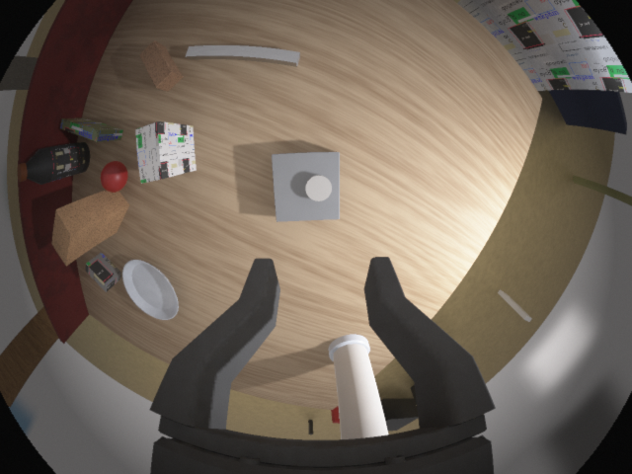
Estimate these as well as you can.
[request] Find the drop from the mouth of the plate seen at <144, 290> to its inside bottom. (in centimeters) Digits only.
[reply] 1.5
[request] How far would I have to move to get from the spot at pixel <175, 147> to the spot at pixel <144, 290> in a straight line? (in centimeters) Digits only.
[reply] 32.7
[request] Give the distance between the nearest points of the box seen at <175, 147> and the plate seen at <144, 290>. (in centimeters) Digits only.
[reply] 17.4
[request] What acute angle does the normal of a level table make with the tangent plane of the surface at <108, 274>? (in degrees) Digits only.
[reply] 0
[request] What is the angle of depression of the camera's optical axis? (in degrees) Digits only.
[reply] 67
